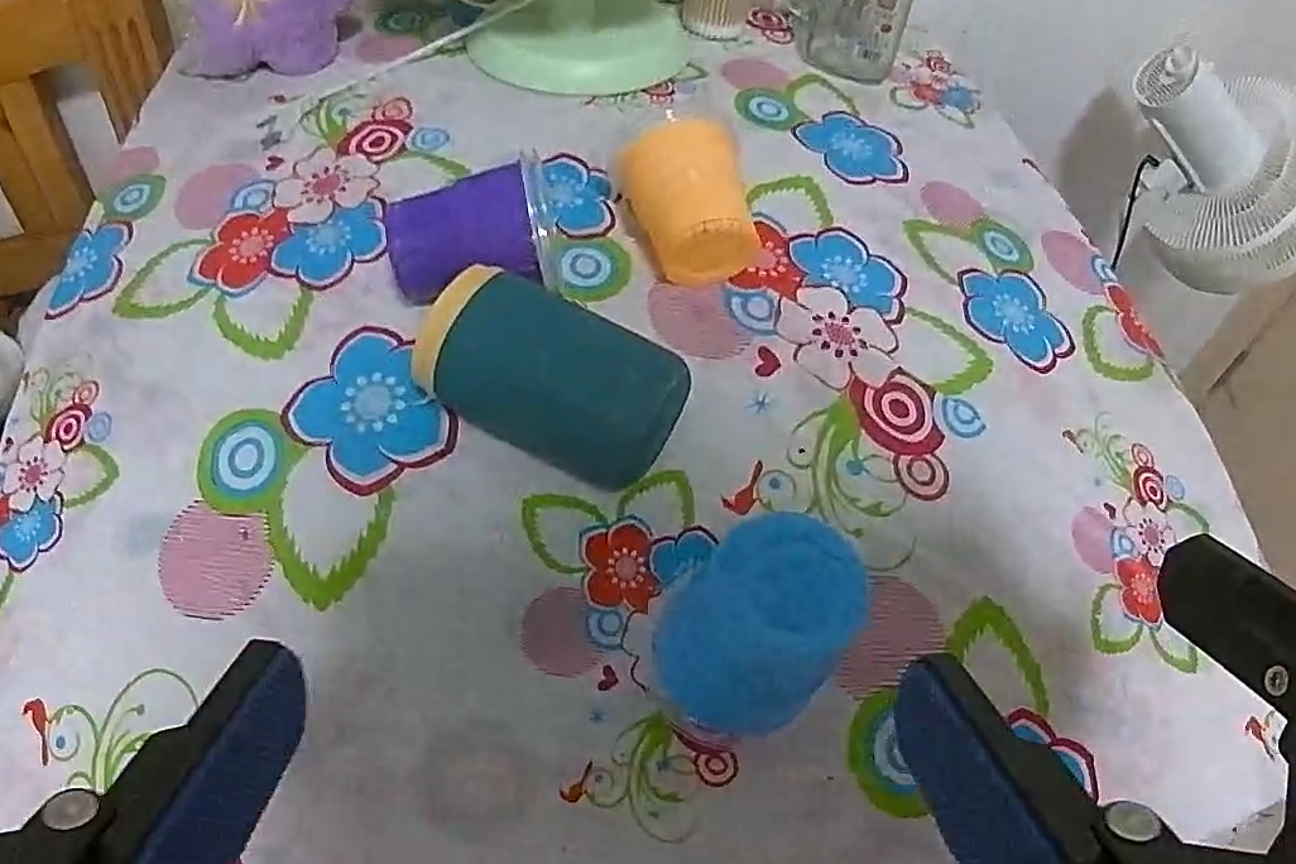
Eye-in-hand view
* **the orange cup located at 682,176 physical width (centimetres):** 5.8
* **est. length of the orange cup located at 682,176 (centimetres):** 9.1
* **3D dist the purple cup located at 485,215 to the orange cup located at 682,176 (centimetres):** 10.5
